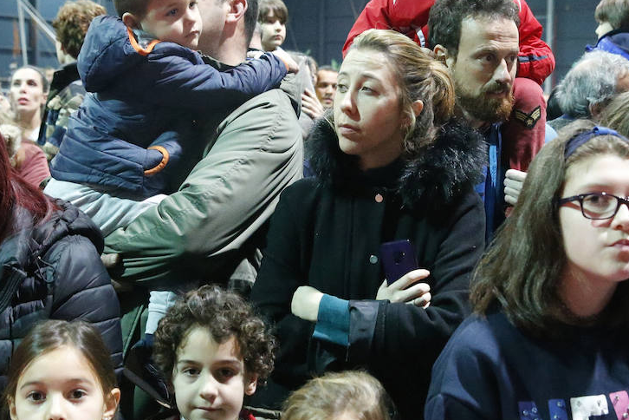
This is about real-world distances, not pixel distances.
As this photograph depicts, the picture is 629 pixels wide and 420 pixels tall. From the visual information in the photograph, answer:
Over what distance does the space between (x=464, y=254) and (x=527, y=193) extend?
36 cm

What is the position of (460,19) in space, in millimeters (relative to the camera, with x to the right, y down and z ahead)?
(379, -493, 2247)

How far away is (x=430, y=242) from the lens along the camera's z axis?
1947 mm

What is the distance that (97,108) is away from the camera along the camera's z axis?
240 centimetres

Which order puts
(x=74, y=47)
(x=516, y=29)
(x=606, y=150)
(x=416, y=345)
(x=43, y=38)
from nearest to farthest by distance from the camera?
(x=606, y=150) → (x=416, y=345) → (x=516, y=29) → (x=74, y=47) → (x=43, y=38)

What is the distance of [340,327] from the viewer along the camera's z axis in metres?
1.84

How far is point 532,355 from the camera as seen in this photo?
152 cm

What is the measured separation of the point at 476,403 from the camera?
4.93ft

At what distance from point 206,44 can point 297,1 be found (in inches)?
797

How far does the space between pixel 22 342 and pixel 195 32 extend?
1.08 metres

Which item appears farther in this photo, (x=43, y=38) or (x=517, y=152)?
(x=43, y=38)

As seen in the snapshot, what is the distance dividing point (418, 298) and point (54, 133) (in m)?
2.64

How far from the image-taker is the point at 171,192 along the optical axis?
8.12ft

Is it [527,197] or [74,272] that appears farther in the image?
[74,272]

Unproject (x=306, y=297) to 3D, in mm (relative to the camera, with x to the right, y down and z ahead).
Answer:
(-18, 190, 1915)

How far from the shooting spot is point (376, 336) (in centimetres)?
181

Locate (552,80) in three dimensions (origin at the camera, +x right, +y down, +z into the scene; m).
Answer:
(5.27, -2.87, 19.20)

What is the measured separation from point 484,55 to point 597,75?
0.95 metres

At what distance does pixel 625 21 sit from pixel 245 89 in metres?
1.90

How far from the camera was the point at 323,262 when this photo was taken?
2006mm

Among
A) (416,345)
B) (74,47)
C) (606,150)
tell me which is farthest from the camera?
(74,47)

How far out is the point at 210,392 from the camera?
6.44 feet

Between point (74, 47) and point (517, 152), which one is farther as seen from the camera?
point (74, 47)
